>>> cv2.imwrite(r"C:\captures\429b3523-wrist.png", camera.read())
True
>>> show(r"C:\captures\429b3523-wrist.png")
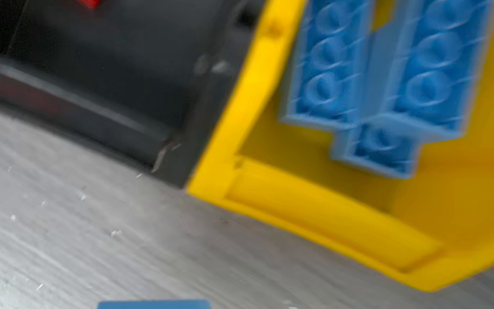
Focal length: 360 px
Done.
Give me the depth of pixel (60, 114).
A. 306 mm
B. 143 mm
B
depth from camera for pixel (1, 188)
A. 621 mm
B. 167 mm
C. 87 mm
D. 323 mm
B
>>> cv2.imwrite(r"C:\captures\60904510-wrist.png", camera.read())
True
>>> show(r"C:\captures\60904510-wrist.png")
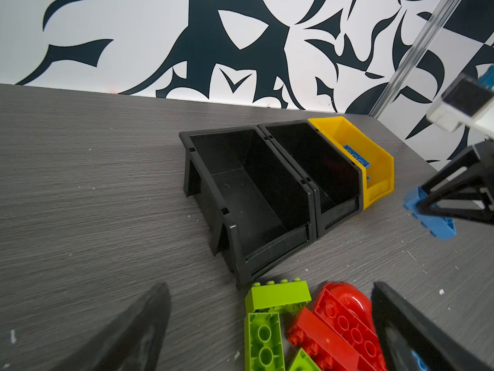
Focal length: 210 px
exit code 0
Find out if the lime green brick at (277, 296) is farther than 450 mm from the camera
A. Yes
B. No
B
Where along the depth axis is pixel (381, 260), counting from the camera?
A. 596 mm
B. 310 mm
B
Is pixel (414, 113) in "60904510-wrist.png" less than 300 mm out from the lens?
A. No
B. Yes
A
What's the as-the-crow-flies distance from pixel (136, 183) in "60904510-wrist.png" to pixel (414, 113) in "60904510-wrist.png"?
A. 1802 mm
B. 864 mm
B
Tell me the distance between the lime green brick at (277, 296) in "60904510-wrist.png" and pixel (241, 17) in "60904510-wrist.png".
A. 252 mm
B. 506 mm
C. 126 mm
B
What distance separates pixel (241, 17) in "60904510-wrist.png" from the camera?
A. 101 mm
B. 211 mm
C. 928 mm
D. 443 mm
D
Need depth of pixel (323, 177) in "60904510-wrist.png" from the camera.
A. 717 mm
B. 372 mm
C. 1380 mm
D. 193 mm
B
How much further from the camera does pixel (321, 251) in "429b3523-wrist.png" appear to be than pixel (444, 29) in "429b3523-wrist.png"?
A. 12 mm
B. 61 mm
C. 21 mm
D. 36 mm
D
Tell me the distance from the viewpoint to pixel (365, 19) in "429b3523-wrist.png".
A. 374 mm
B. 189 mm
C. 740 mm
B
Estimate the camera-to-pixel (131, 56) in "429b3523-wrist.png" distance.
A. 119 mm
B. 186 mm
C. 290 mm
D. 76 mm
B
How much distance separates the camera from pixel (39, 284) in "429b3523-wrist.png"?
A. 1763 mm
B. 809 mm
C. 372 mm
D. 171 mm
D
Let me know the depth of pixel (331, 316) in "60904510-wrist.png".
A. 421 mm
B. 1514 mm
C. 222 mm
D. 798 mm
C
